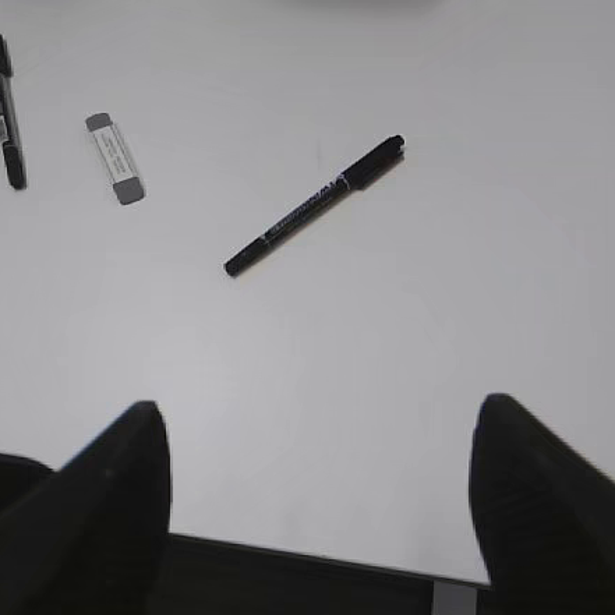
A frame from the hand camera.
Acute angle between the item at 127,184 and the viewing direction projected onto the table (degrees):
22
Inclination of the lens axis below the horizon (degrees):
62
